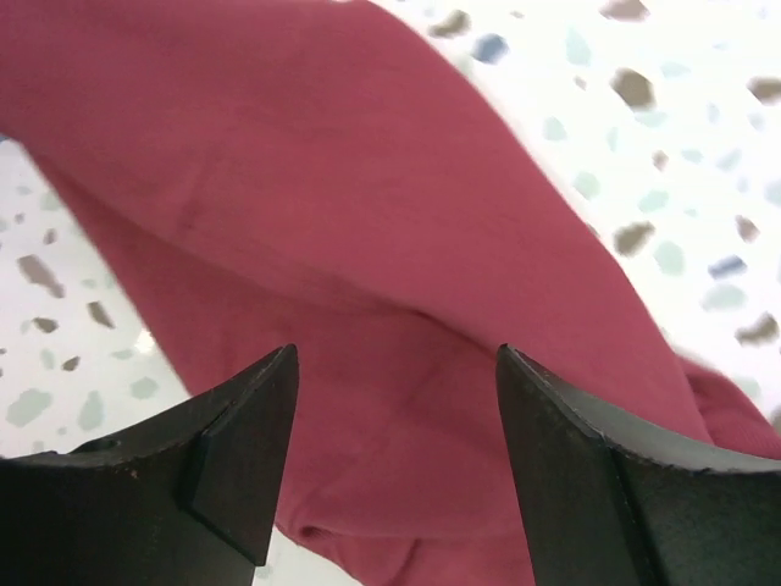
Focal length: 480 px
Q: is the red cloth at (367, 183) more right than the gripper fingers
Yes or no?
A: no
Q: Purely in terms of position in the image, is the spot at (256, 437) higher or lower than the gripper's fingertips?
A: lower
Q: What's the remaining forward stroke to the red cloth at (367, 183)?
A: 96 millimetres
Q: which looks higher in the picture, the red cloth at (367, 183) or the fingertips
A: the red cloth at (367, 183)
